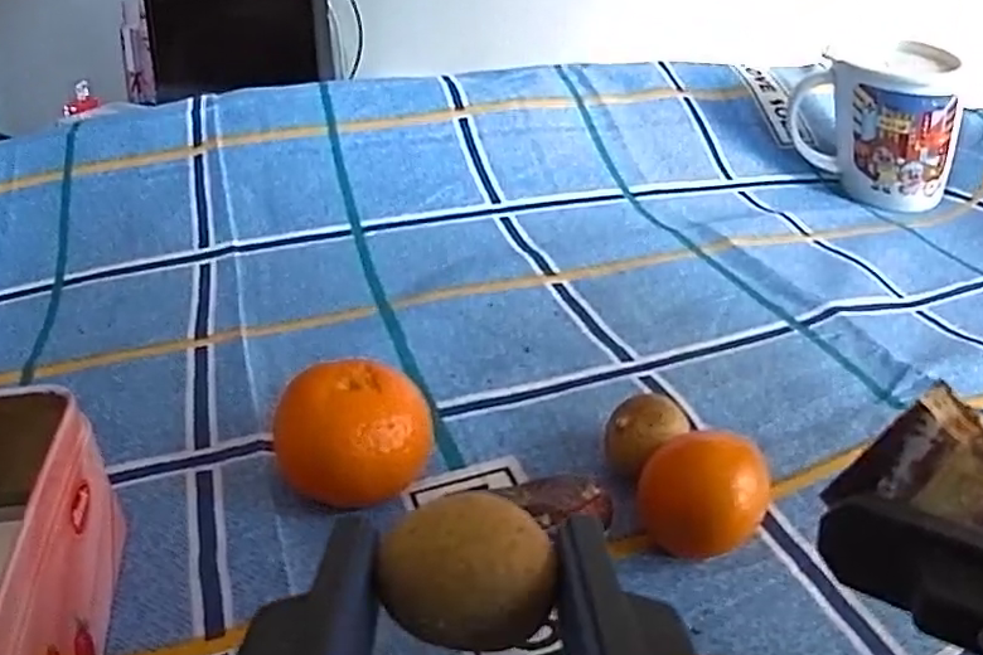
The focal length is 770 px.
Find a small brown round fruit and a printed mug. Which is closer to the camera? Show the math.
Small brown round fruit: pixel (470, 571), depth ≈ 10.5 cm
Printed mug: pixel (897, 110), depth ≈ 39.1 cm
Compare the depths: 10.5 < 39.1
Closer to the camera: small brown round fruit
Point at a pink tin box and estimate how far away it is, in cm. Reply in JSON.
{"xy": [15, 462], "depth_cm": 20.3}
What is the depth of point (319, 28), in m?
1.526
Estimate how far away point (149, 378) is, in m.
0.279
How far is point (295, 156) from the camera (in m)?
0.411
